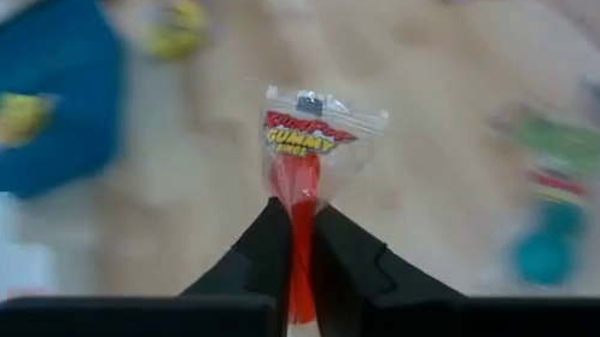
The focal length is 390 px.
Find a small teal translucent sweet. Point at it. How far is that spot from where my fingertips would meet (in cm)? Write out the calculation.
Where the fingertips would meet: at (298, 214), depth ≈ 11.0 cm
Small teal translucent sweet: at (543, 249), depth ≈ 18.5 cm
Forward = object depth - fingertip depth = 18.5 - 11.0 = 7.5 cm
Right of the fingertips ≈ 12.5 cm
Down from the fingertips ≈ 3.0 cm
Distance = √(forward² + right² + down²) = √(7.5² + 12.5² + 3.0²) = 14.9 cm
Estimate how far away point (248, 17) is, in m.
0.365
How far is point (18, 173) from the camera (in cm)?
31.6
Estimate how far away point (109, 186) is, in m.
0.323
